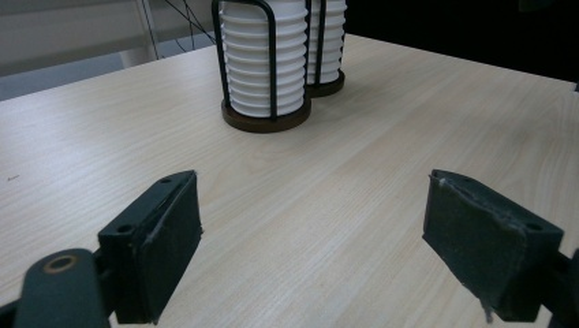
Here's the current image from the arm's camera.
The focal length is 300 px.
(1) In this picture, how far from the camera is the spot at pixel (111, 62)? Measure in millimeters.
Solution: 997 mm
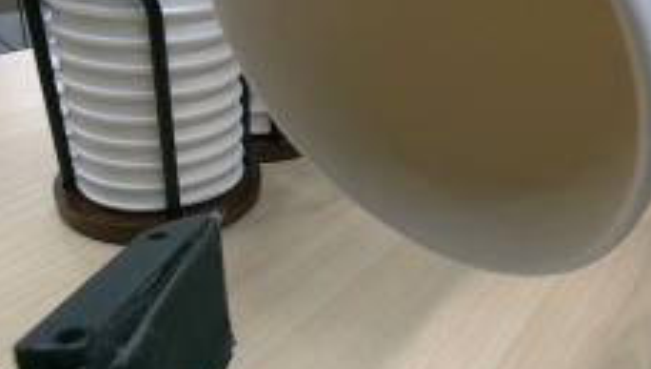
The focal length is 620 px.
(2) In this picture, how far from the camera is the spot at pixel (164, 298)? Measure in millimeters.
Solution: 81 mm
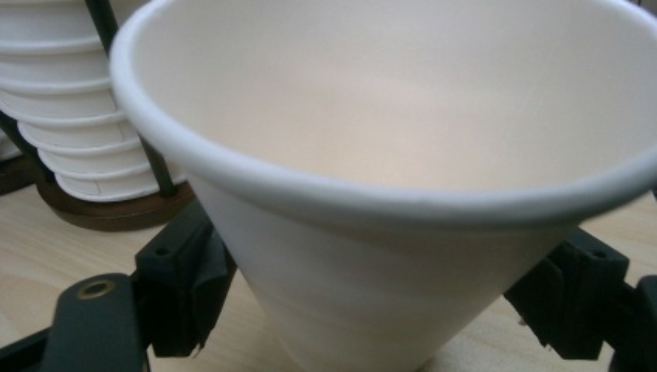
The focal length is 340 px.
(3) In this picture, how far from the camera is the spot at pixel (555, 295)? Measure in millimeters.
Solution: 70 mm
